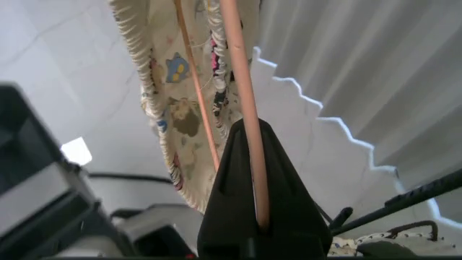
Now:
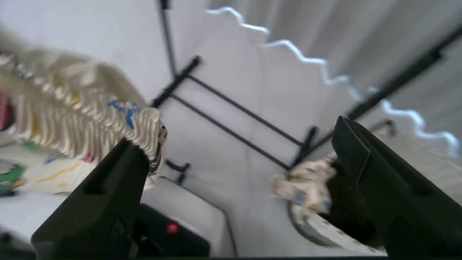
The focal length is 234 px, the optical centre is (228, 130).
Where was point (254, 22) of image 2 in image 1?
[311, 96]
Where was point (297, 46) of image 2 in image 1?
[348, 126]
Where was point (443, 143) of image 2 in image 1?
out of view
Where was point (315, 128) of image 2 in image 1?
[350, 211]
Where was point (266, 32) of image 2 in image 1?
[321, 106]
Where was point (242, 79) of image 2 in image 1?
[288, 143]
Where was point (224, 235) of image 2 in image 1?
out of view
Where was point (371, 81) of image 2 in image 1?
[420, 179]
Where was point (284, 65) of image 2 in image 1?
[331, 140]
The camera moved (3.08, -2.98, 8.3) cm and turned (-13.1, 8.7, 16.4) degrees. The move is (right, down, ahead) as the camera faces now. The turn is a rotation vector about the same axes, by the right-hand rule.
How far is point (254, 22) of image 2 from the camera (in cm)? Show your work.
In image 1: (311, 96)
Lens distortion: small
With the camera's turn undone = (311, 96) rotated by (13.1, -8.7, -16.4) degrees = (257, 23)
Parallax in x = 257 - 254 = 3 px, too small to triangulate
Estimated depth ≈ 139.5 cm
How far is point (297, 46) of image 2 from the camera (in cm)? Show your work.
In image 1: (348, 126)
Lens distortion: small
With the camera's turn undone = (348, 126) rotated by (13.1, -8.7, -16.4) degrees = (297, 45)
Parallax in y = 45 - 46 = -1 px, too small to triangulate
Estimated depth ≈ 136.3 cm
